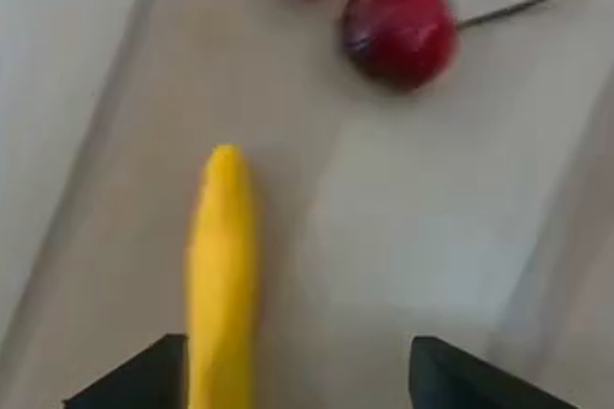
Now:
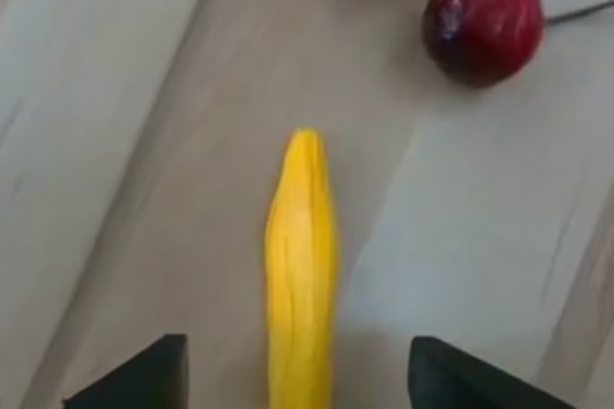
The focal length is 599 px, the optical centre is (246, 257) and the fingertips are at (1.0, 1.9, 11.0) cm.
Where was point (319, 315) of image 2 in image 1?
[238, 324]
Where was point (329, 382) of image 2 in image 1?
[250, 387]
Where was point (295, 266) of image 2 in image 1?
[214, 278]
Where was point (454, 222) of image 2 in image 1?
[384, 227]
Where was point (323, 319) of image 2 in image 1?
[240, 327]
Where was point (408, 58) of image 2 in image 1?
[336, 65]
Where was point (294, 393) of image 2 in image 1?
[211, 397]
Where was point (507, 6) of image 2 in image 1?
[414, 15]
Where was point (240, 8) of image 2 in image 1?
[173, 27]
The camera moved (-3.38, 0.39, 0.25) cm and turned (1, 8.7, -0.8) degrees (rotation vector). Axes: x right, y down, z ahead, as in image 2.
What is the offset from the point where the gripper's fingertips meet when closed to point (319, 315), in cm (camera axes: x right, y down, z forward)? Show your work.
Match in image 1: (238, 324)
Lens distortion: small
With the camera's turn undone = (238, 324) rotated by (-1, -8.7, 0.8) degrees = (145, 335)
Shift in x = 145 − 319 = -174 px
Pixels from centre = 145 − 246 = -101 px
Depth = (focal length × move right − pixels from centre × move ahead) ÷ shift = (599 × (-3.38) − (-101) × 0.25) ÷ (-174) = (-2024.62 − (-25.25)) ÷ (-174) = -1999.37 ÷ (-174) = 11.5 cm
Right of the camera = (x − centre x) × depth ÷ focal length = (319 − 246) × 11.5 ÷ 599 = 1.4 cm
Down from the camera = (y − centre y) × depth ÷ focal length = (315 − 257) × 11.5 ÷ 599 = 1.1 cm
From the fingertips = (right, down, depth) − fingertips = (1.4, 1.1, 11.5) − (1.0, 1.9, 11.0) = (0.4, -0.8, 0.5) cm
If I closed now, would that point be between the fingertips? maybe
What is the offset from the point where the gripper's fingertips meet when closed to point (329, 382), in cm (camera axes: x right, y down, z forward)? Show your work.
Match in image 1: (250, 387)
Lens distortion: small
With the camera's turn undone = (250, 387) rotated by (-1, -8.7, 0.8) degrees = (156, 399)
Shift in x = 156 − 329 = -173 px
Pixels from centre = 156 − 246 = -90 px
Depth = (focal length × move right − pixels from centre × move ahead) ÷ shift = (599 × (-3.38) − (-90) × 0.25) ÷ (-173) = (-2024.62 − (-22.5)) ÷ (-173) = -2002.12 ÷ (-173) = 11.6 cm
Right of the camera = (x − centre x) × depth ÷ focal length = (329 − 246) × 11.6 ÷ 599 = 1.6 cm
Down from the camera = (y − centre y) × depth ÷ focal length = (382 − 257) × 11.6 ÷ 599 = 2.4 cm
From the fingertips = (right, down, depth) − fingertips = (1.6, 2.4, 11.6) − (1.0, 1.9, 11.0) = (0.6, 0.5, 0.6) cm
If I closed now, would that point be between the fingertips? yes
